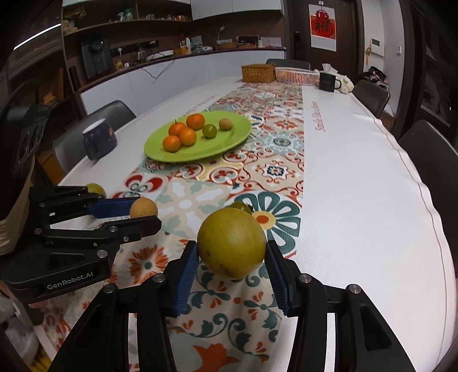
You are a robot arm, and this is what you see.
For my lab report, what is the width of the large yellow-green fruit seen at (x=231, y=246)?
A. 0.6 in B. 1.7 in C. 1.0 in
B
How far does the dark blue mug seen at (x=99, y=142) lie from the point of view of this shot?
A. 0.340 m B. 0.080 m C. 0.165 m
A
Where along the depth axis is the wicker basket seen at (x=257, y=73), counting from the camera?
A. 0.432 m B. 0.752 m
B
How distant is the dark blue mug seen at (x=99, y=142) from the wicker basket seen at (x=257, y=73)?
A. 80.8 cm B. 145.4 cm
A
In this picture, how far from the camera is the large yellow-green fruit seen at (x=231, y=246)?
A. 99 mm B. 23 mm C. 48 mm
A
